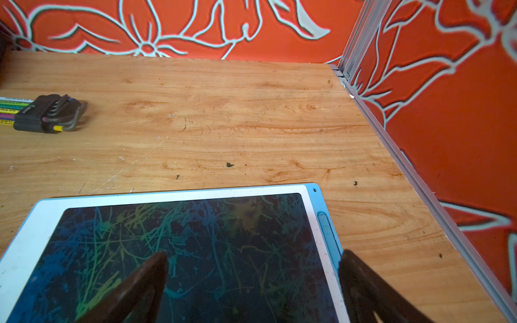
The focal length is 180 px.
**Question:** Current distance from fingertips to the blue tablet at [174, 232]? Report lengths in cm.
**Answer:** The blue tablet at [174, 232] lies roughly 10.2 centimeters from the fingertips.

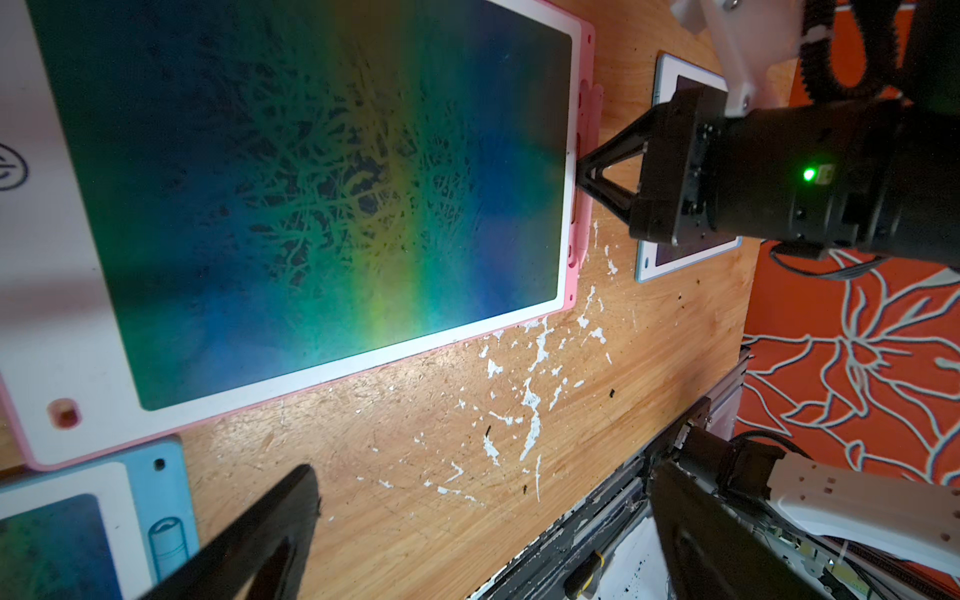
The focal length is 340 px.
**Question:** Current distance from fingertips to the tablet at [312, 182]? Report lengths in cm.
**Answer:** The tablet at [312, 182] lies roughly 13.1 centimeters from the fingertips.

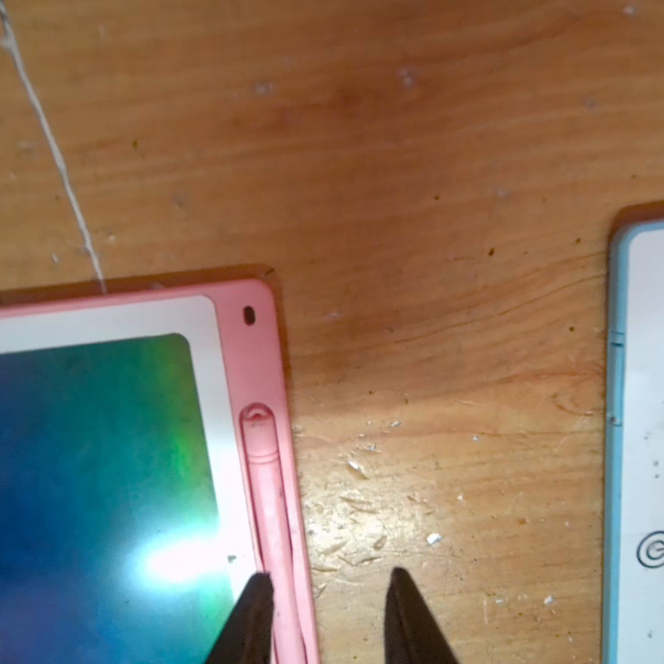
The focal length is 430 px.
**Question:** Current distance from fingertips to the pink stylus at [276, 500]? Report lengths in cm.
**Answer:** The pink stylus at [276, 500] lies roughly 4.4 centimeters from the fingertips.

